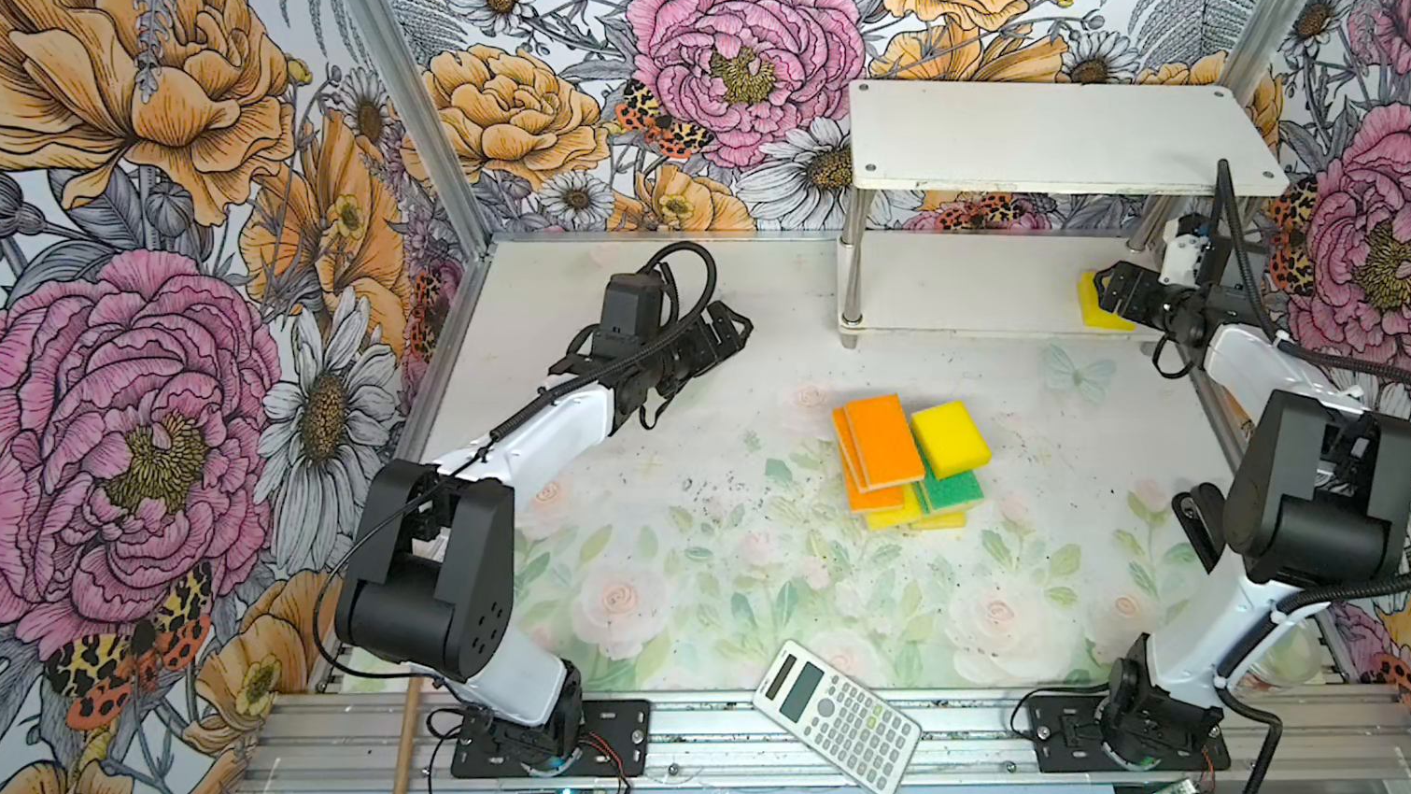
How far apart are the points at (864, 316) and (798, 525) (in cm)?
31.5
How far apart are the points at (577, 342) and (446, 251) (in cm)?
60.4
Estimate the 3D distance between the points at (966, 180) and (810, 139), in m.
0.38
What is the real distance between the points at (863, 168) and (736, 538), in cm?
48.7
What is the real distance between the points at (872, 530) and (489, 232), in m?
0.86
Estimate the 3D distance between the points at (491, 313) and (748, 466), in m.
0.51
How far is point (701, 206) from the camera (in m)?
1.25
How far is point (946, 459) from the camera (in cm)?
88.5
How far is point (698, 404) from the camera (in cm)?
103.2
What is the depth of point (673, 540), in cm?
89.5
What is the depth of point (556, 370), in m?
0.66
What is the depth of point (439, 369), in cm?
112.7
